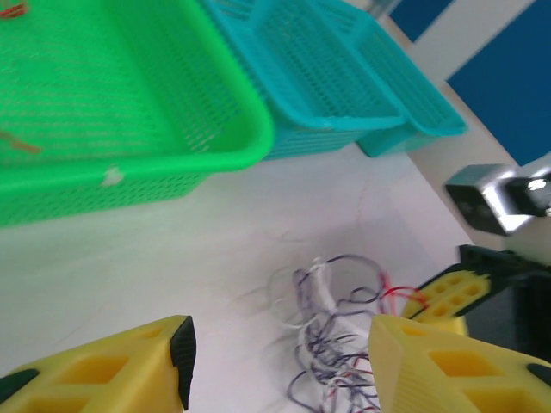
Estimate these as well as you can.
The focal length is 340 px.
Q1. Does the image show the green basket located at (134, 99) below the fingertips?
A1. No

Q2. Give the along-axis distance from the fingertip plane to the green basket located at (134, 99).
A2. Approx. 0.287 m

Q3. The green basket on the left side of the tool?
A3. Yes

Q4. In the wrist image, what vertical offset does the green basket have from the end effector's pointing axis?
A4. 0.021 m up

